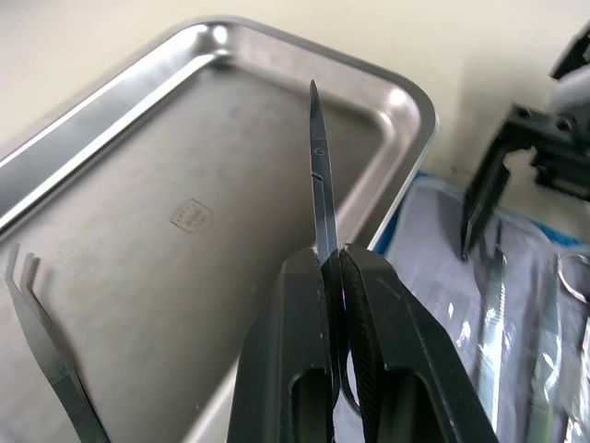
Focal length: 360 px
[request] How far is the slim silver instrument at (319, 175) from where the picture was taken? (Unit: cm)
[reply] 11cm.
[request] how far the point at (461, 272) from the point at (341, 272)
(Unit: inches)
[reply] 5in.
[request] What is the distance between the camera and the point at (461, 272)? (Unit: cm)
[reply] 19cm.
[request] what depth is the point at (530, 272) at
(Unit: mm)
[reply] 190mm.
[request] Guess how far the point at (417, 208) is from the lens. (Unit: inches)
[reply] 8in.
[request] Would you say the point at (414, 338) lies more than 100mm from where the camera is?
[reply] Nope.
